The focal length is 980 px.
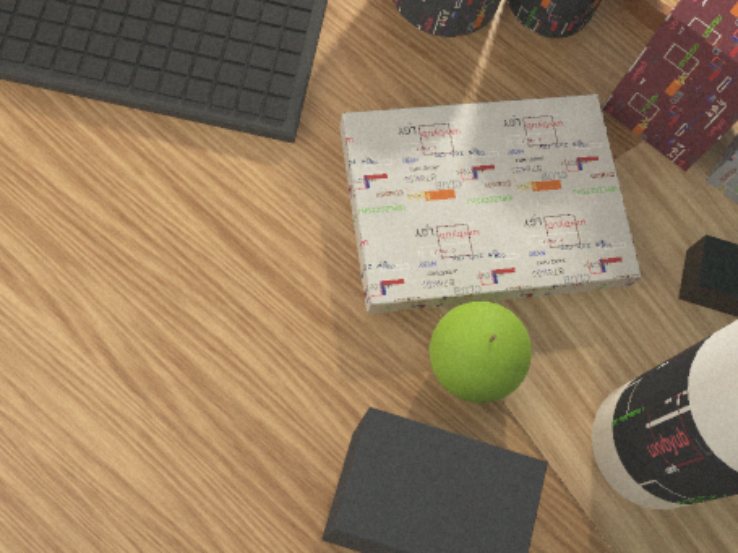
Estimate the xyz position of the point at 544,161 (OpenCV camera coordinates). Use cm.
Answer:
(12.6, -8.3, 70.8)

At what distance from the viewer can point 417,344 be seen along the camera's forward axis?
0.681 metres

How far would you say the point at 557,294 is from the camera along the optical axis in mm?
702

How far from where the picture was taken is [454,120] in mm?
709

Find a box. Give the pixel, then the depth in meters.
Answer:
(709, 62), 0.641 meters

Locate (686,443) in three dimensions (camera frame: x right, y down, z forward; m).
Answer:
(0.173, 0.091, 0.538)

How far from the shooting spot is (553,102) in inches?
28.50

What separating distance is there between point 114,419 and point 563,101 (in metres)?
0.390

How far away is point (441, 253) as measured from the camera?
0.676 m

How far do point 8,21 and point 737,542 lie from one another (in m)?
0.622

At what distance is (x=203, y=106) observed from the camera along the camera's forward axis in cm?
70.2

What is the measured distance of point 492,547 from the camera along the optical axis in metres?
0.548

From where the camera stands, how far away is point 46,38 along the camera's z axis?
2.300 ft
